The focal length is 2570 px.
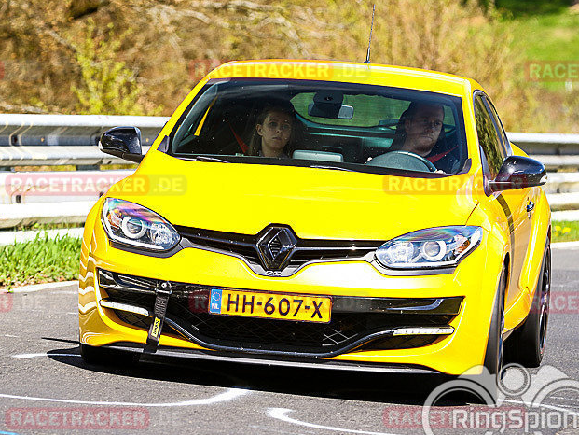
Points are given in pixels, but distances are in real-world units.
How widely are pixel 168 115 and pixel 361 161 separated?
26.1 metres

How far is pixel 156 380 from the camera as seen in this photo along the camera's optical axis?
38.8ft

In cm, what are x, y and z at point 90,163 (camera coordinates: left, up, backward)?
(161, 43, -2079)

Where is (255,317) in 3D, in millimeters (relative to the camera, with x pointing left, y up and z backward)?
(145, -432, -11064)

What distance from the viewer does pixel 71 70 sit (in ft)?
126

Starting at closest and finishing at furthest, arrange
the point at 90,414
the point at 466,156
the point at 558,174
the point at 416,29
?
1. the point at 90,414
2. the point at 466,156
3. the point at 558,174
4. the point at 416,29

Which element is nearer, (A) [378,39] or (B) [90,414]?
(B) [90,414]

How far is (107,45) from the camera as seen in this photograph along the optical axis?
37045 millimetres

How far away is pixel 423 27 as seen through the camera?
1816 inches

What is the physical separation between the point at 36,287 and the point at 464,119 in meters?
5.23

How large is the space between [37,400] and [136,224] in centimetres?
123

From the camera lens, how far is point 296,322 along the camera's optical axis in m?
11.1

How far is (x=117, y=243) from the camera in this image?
11.7 m

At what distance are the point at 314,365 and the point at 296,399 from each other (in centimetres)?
25

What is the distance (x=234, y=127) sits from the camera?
13919mm

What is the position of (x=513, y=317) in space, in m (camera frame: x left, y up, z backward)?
(-1.13, -0.51, -12.95)

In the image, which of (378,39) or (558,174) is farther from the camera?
(378,39)

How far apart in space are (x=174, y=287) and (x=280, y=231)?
0.54 m

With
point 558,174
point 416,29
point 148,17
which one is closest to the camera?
point 558,174

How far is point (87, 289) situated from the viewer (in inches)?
473

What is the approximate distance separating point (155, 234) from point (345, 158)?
225 centimetres

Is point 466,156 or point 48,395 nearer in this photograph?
point 48,395

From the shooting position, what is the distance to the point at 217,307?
11.1 metres
